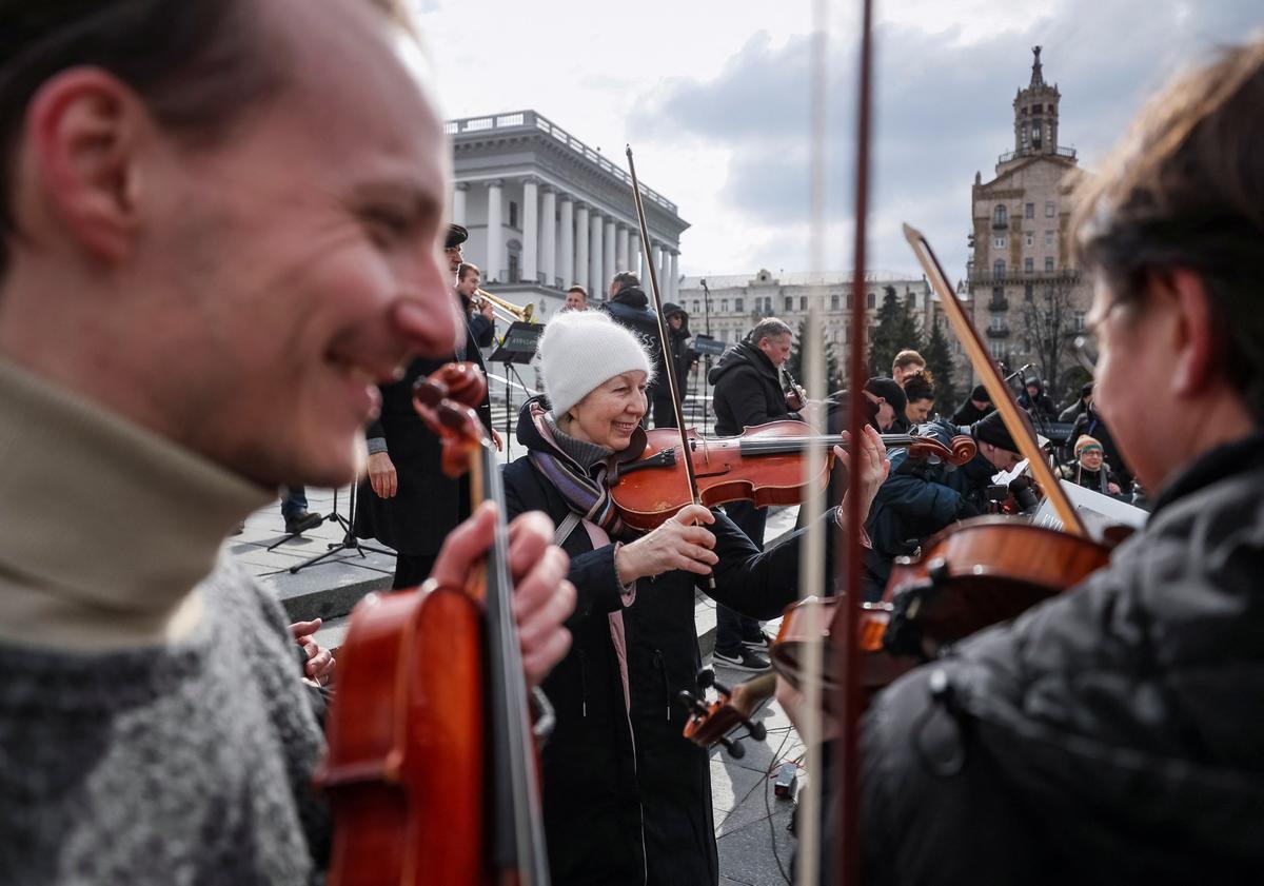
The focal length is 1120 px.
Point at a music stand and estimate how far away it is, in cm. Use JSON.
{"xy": [510, 355], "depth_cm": 498.6}
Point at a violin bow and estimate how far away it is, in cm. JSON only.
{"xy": [665, 346], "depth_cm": 152.9}
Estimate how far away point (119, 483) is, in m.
0.825
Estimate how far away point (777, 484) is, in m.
2.138
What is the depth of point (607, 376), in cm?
169.9
